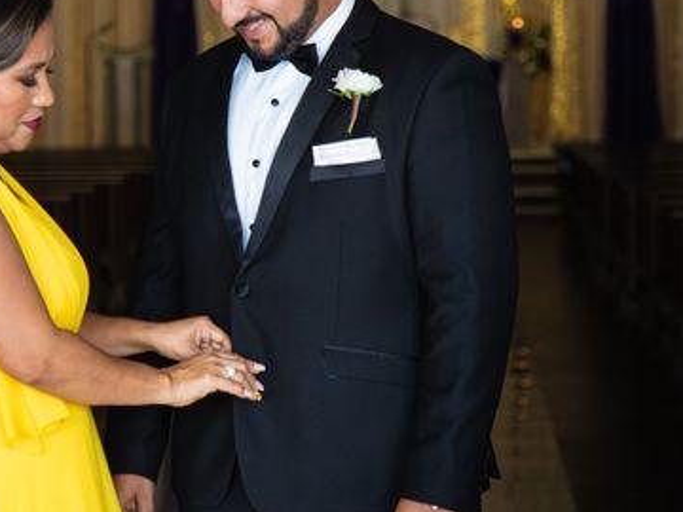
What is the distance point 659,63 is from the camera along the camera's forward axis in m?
18.1

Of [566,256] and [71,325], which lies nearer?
[71,325]

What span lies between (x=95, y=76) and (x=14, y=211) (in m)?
16.1

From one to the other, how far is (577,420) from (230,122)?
4.62 m

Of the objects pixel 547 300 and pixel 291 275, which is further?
pixel 547 300

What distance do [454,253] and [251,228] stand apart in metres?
0.31

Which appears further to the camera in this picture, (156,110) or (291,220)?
(156,110)

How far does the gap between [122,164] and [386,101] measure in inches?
426

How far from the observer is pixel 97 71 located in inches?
722

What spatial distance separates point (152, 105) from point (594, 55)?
4496mm

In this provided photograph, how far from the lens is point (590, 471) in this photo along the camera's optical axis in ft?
20.2

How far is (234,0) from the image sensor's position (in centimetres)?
241

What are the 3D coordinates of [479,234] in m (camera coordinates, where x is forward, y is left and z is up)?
(2.42, -0.18, 0.03)

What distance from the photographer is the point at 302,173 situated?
2.51 meters

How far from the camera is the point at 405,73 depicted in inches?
98.4

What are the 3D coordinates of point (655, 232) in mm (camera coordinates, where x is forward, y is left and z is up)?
(8832, -1529, 116)

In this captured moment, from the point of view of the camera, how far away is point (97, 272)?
372 inches

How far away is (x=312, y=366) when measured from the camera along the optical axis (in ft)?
8.19

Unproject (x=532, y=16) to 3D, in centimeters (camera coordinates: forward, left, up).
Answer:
(1829, -193, 244)

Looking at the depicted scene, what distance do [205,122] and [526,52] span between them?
15276 mm

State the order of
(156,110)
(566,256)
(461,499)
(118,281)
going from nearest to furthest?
(461,499) < (118,281) < (566,256) < (156,110)

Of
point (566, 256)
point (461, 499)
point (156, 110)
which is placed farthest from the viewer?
point (156, 110)

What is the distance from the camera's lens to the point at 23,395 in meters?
2.48
